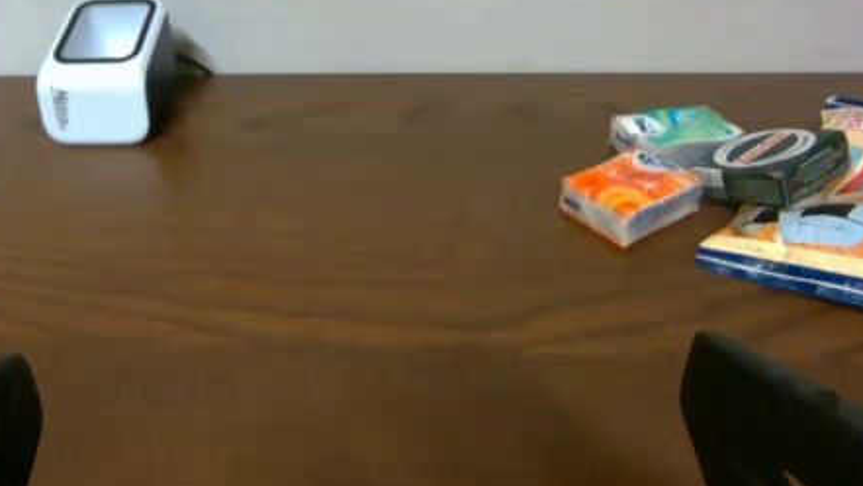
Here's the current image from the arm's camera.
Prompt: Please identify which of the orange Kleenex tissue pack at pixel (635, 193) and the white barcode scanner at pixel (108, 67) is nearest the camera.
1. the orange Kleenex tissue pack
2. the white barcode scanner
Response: 1. the orange Kleenex tissue pack

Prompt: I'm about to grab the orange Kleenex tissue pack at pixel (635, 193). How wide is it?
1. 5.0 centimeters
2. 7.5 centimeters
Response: 2. 7.5 centimeters

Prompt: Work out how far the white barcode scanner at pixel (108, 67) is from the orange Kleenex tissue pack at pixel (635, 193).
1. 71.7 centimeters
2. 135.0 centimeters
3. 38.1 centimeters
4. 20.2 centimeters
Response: 3. 38.1 centimeters

